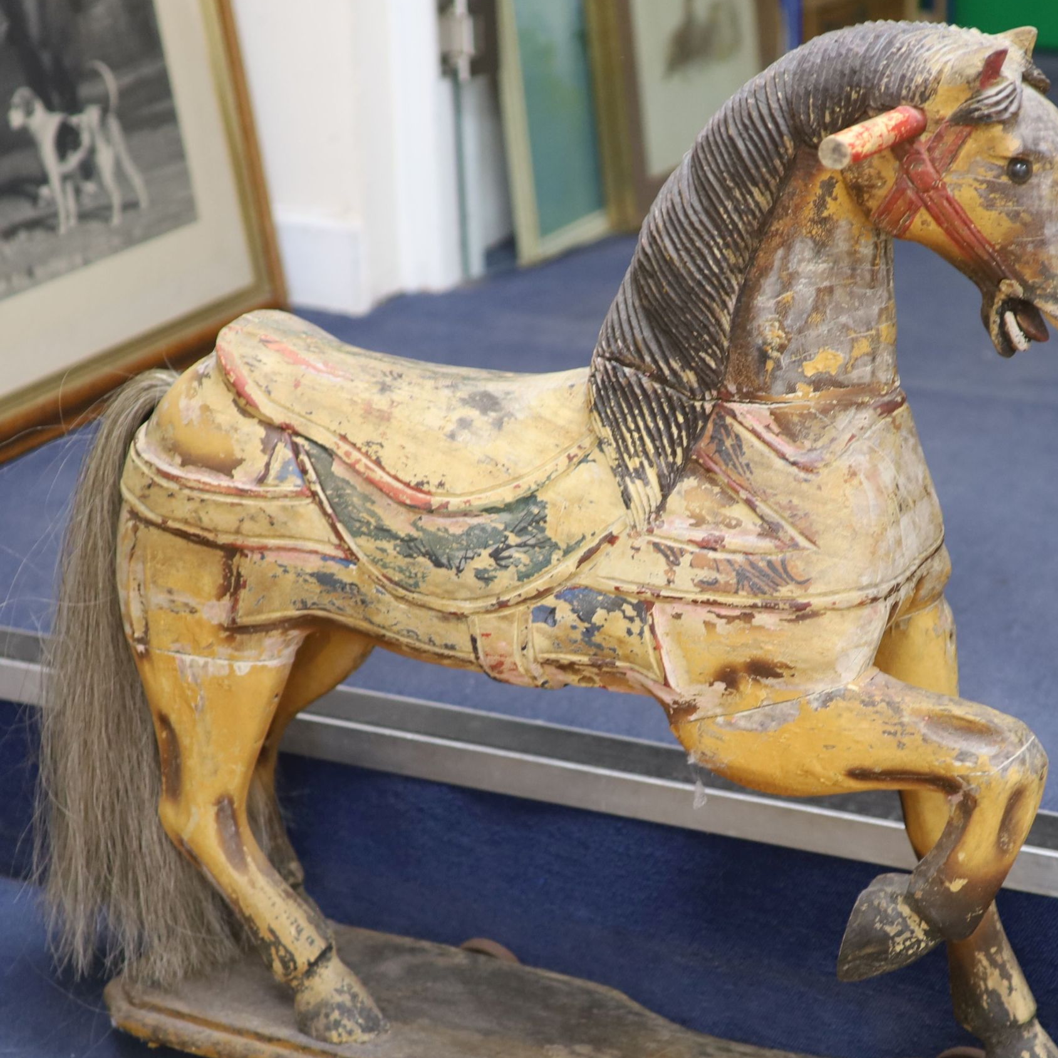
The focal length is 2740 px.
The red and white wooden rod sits 1.70 metres from the camera.
